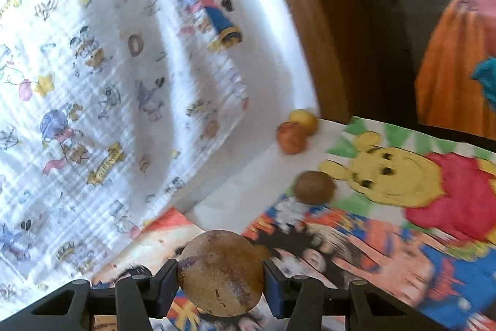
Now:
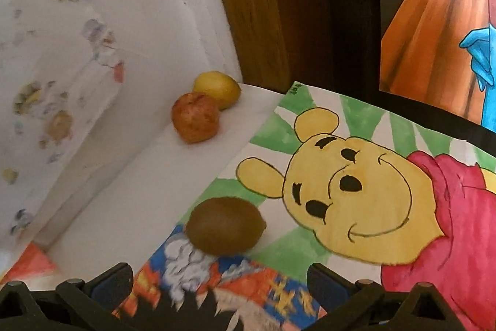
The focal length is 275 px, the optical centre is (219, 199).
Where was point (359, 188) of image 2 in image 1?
[392, 173]
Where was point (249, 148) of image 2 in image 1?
[325, 155]
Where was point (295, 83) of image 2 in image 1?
[353, 117]
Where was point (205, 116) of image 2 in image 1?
[297, 136]
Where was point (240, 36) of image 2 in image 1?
[318, 85]
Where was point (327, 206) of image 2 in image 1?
[373, 182]
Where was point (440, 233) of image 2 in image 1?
[445, 194]
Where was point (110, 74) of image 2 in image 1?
[241, 104]
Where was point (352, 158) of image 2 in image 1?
[389, 158]
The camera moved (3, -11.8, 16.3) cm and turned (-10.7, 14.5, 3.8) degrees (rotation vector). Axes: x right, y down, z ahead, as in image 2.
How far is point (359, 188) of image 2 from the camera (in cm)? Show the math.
Same point in image 1: (392, 173)
Lens distortion: too large to triangulate
Depth ~ 24.4 cm
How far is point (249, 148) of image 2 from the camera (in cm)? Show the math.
Same point in image 1: (325, 155)
Lens distortion: too large to triangulate
Depth ~ 31.6 cm
